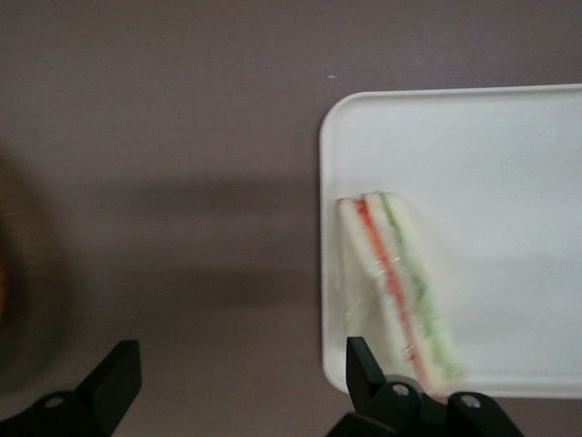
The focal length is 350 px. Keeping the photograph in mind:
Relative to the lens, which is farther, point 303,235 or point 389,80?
point 303,235

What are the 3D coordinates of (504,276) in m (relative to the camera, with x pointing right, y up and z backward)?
(0.180, -0.045, -0.300)

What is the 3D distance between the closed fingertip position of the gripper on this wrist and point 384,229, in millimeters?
114

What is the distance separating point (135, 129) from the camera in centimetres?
29.6

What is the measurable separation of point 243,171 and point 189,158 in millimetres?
47

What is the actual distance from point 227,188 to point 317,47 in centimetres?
13.3

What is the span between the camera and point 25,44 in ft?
0.94

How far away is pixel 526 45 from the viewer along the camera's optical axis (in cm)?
26.1

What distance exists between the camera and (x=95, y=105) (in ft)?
0.96

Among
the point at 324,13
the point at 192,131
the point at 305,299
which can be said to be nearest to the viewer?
the point at 324,13

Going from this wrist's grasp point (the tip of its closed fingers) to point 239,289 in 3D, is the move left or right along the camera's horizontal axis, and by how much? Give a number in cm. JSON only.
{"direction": "left", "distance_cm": 3.7}

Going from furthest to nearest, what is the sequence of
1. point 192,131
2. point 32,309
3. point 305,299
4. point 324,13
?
point 32,309, point 305,299, point 192,131, point 324,13

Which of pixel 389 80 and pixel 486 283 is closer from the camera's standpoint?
pixel 389 80

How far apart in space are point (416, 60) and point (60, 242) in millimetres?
345

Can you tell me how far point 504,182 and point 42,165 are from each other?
0.39 meters

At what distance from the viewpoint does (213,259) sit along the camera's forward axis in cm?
31.7

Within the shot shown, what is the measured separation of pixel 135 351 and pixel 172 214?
18.4 centimetres

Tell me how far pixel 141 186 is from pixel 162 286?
0.09m

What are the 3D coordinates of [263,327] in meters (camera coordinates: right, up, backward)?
(-0.028, -0.097, -0.329)

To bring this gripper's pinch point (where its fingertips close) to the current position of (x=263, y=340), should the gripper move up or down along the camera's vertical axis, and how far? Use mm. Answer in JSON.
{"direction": "down", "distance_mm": 57}

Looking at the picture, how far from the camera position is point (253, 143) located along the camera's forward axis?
292mm

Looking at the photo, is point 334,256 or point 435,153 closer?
point 435,153

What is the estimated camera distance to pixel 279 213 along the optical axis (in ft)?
0.99

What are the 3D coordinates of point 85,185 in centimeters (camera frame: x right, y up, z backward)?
(-18.4, 3.4, -31.0)

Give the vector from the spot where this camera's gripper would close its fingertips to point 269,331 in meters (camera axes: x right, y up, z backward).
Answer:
(-0.010, -0.049, -0.166)

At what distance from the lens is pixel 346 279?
0.31 metres

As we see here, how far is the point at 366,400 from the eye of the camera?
0.381 feet
